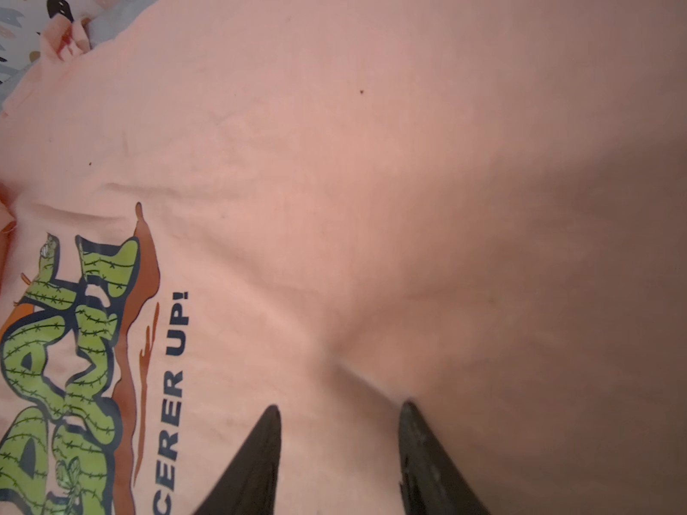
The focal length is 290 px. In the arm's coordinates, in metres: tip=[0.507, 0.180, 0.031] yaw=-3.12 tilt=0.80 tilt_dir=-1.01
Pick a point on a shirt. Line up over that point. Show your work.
Shirt: at (380, 178)
Spot straight below the gripper: (352, 409)
Offset right in the picture: about 0.015 m
Offset up in the picture: about 0.080 m
Picture right, in the arm's axes = (cos(yaw), sin(yaw)) = (cos(-3.12), sin(-3.12)) = (-1.000, -0.022)
Picture up, in the arm's axes = (-sin(yaw), cos(yaw)) = (0.022, -1.000)
Move = offset right * picture right + offset up * picture up = 0.015 * (-1.000, -0.022) + 0.080 * (0.022, -1.000) = (-0.013, -0.080) m
Target = tip + move = (0.507, 0.180) + (-0.013, -0.080) = (0.494, 0.100) m
Distance to move = sqrt((-0.013)^2 + (-0.080)^2) = 0.081 m
Lined up to begin with (within 0.02 m)? 0.081 >= 0.02, so no
